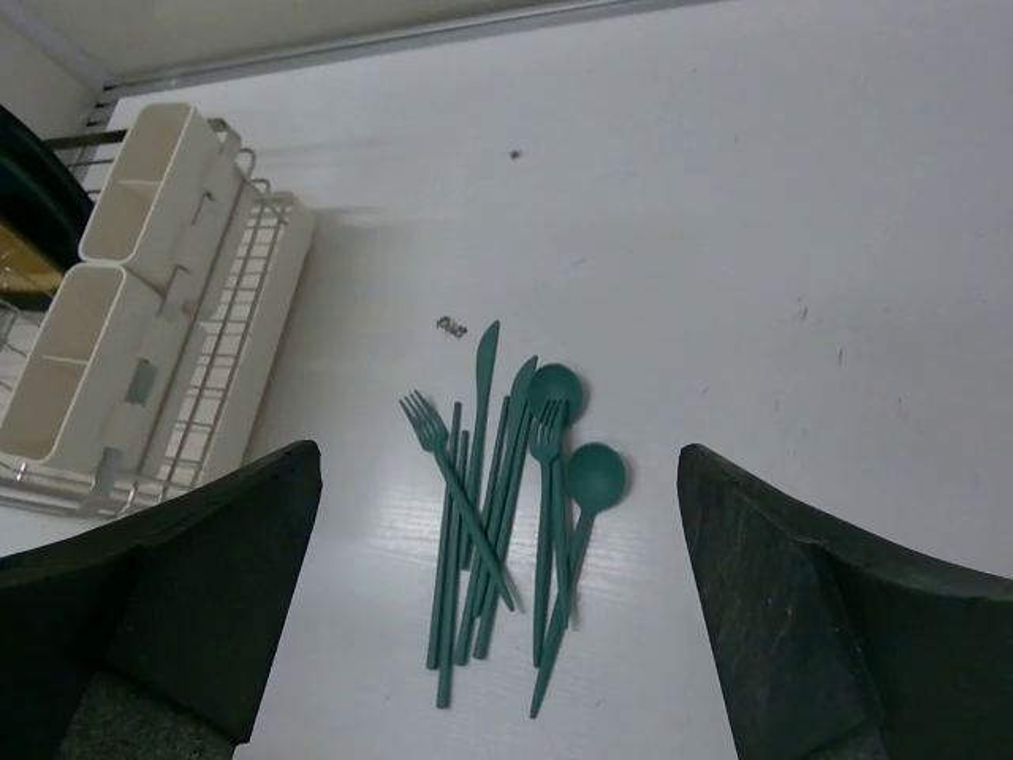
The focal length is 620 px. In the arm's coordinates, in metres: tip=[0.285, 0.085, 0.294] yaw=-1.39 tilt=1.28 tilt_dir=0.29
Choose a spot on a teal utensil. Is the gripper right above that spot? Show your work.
Teal utensil: at (431, 431)
Going straight down, the gripper lands at: (661, 564)
Error right in the picture ≈ -0.165 m
Error up in the picture ≈ 0.103 m
Picture right, in the arm's axes = (cos(yaw), sin(yaw)) = (cos(-1.39), sin(-1.39)) = (0.180, -0.984)
Picture up, in the arm's axes = (-sin(yaw), cos(yaw)) = (0.984, 0.180)
Move = error right × picture right + error up × picture up = -0.165 × (0.180, -0.984) + 0.103 × (0.984, 0.180) = (0.072, 0.181) m
Goal = tip + move = (0.285, 0.085) + (0.072, 0.181) = (0.357, 0.266) m
Distance to move = √(0.072² + 0.181²) = 0.195 m
Lined up (within 0.02 m)? 0.195 ≥ 0.02, so no
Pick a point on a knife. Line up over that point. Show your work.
Knife: at (486, 347)
Going straight down, the gripper lands at: (661, 564)
Error right in the picture ≈ -0.121 m
Error up in the picture ≈ 0.167 m
Picture right, in the arm's axes = (cos(yaw), sin(yaw)) = (cos(-1.39), sin(-1.39)) = (0.180, -0.984)
Picture up, in the arm's axes = (-sin(yaw), cos(yaw)) = (0.984, 0.180)
Move = error right × picture right + error up × picture up = -0.121 × (0.180, -0.984) + 0.167 × (0.984, 0.180) = (0.143, 0.149) m
Goal = tip + move = (0.285, 0.085) + (0.143, 0.149) = (0.428, 0.234) m
Distance to move = √(0.143² + 0.149²) = 0.207 m
Already lined up (within 0.02 m)? 0.207 ≥ 0.02, so no
